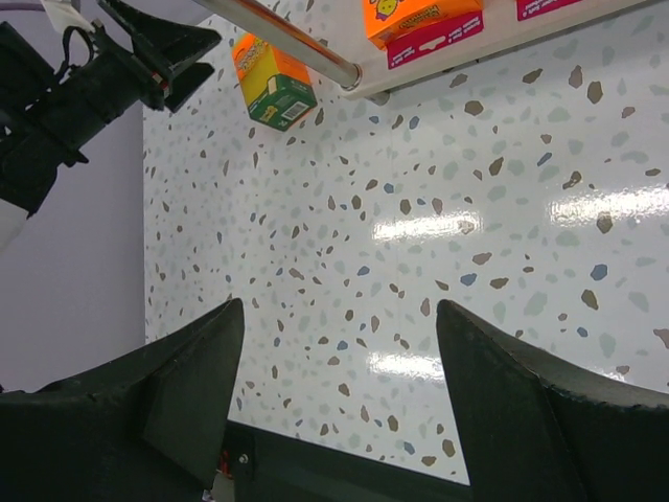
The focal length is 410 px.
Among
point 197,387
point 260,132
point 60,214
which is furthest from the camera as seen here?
point 60,214

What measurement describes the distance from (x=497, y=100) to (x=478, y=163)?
66 mm

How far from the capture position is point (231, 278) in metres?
0.676

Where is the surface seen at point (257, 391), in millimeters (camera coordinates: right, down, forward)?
(-132, 207, 634)

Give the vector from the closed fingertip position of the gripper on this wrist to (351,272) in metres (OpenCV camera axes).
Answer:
(0.013, 0.002, 0.382)

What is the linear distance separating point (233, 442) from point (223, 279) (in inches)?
10.28

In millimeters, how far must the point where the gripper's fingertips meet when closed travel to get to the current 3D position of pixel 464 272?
322

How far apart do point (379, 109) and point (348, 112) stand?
0.049m

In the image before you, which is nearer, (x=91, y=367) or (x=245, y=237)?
(x=245, y=237)

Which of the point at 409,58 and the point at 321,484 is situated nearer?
the point at 409,58

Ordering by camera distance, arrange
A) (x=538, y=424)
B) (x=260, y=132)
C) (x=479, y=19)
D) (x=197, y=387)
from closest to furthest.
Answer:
(x=538, y=424), (x=197, y=387), (x=479, y=19), (x=260, y=132)

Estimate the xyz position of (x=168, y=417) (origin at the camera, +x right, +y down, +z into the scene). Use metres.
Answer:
(-0.036, 0.033, 0.085)

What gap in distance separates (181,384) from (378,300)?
0.424m

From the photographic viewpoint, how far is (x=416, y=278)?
1.565 feet

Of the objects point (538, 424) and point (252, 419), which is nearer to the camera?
point (538, 424)

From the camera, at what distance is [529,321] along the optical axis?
0.403 metres

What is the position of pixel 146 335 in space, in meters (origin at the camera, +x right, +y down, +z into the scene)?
(-0.403, 0.160, 0.840)

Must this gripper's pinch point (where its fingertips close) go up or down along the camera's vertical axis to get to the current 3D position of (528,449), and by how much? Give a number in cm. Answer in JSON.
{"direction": "down", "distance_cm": 1.7}

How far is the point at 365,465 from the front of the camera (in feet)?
1.676

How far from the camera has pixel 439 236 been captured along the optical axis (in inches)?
18.18

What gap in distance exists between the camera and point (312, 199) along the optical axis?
57.5 centimetres

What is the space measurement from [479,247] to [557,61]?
7.63 inches

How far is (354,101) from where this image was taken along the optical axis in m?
0.534

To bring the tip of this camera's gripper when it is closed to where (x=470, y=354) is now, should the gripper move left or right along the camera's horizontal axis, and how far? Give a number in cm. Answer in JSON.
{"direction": "right", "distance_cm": 3.5}

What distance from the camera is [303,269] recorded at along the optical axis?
1.909 feet

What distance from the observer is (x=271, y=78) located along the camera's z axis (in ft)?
1.745

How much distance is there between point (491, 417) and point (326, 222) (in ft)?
1.562
